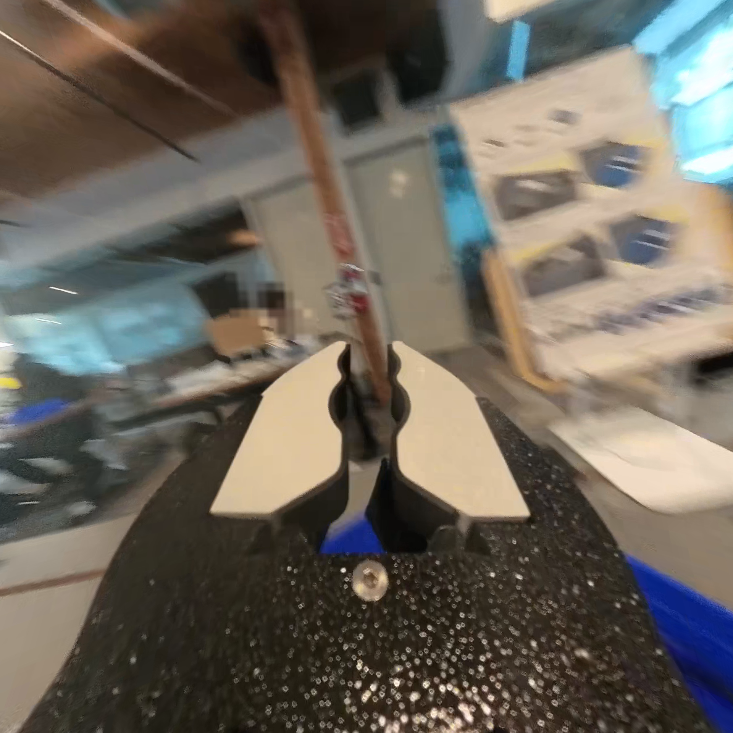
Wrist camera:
How far from the camera would you say point (x=452, y=202) is? 3.55 meters
Is point (x=488, y=235) at less than 2 meters from the camera? no
Give me the depth of point (x=133, y=65). 2.73 meters
Depth reading at point (x=120, y=239)? 3.79 meters
